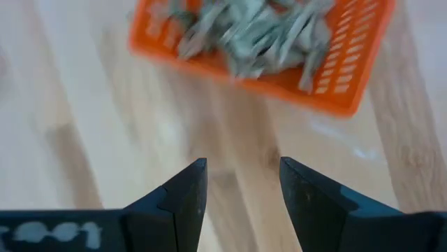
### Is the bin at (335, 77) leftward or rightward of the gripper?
Right.

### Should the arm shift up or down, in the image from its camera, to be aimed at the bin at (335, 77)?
Up.

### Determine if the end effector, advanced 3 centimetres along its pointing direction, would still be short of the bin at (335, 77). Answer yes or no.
Yes.

